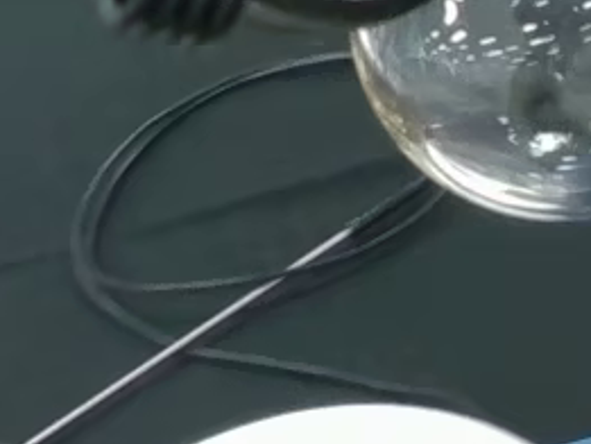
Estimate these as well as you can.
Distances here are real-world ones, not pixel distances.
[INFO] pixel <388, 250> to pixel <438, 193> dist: 3 centimeters.
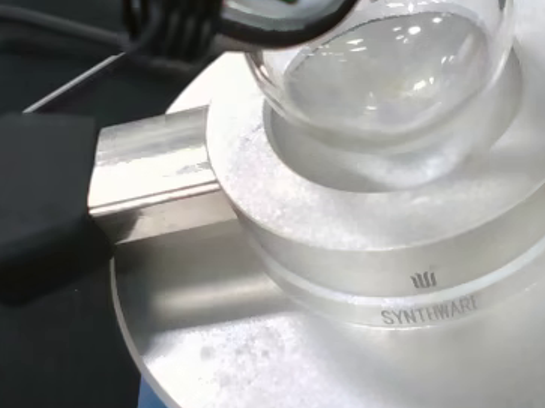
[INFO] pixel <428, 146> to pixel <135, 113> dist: 24 centimeters.
